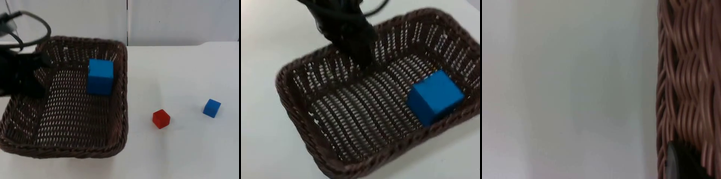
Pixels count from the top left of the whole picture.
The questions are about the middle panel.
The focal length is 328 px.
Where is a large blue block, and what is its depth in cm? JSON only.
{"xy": [434, 102], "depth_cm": 53.3}
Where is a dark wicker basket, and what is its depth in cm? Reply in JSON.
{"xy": [347, 136], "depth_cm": 56.7}
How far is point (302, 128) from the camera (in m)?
0.486
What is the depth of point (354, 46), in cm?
48.8
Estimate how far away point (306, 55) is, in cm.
55.6
